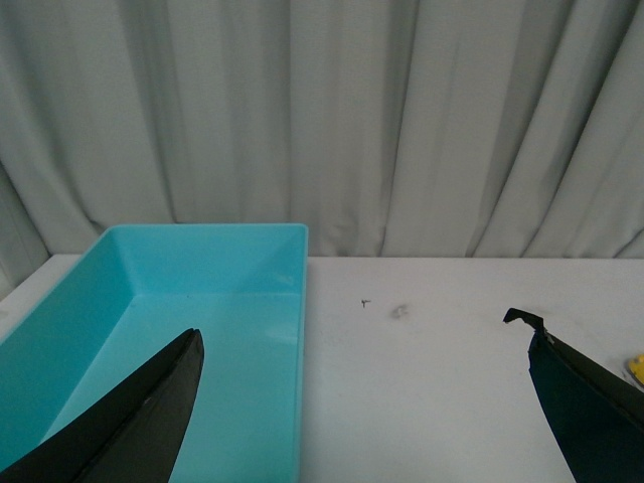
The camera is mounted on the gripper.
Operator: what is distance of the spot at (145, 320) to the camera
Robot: 48.8 centimeters
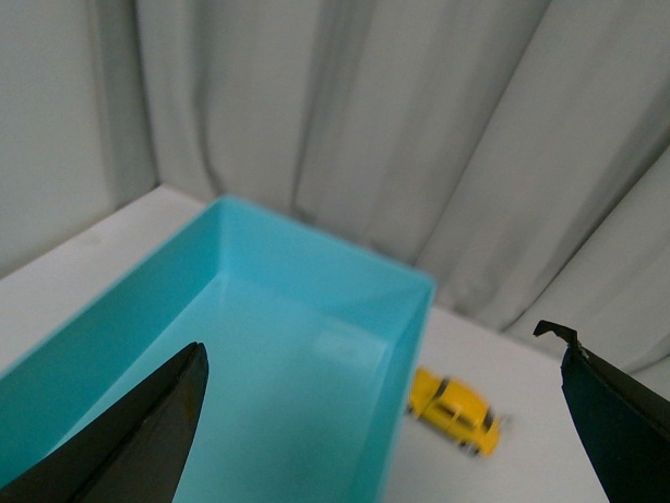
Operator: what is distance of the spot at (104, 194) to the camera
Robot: 53.0 centimeters
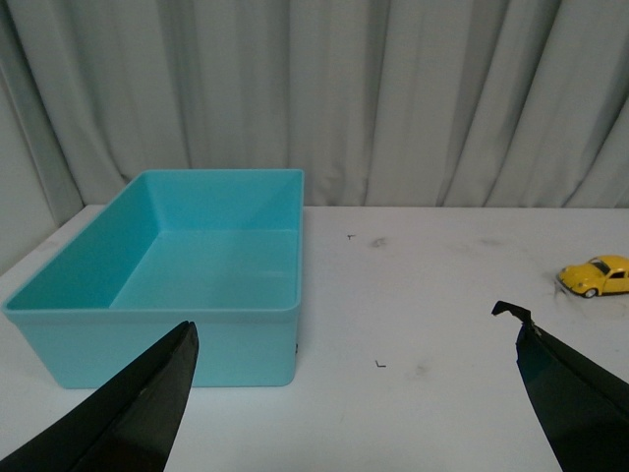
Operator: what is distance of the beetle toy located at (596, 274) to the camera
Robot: 49.6 centimeters
